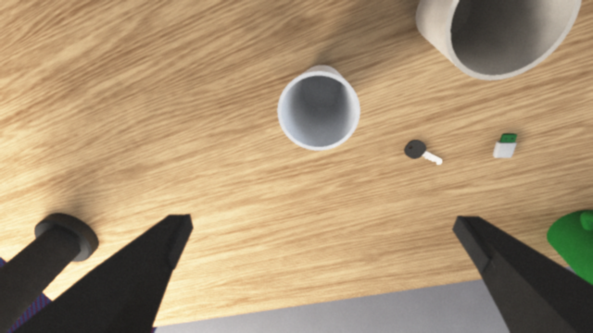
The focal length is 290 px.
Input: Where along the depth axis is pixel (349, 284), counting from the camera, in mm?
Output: 452 mm
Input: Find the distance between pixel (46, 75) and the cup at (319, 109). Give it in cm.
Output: 31.6 cm
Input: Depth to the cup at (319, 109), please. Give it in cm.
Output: 30.7 cm
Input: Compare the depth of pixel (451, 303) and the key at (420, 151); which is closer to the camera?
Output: the key at (420, 151)
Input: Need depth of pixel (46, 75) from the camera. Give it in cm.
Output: 32.9 cm
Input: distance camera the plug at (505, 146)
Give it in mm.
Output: 305 mm
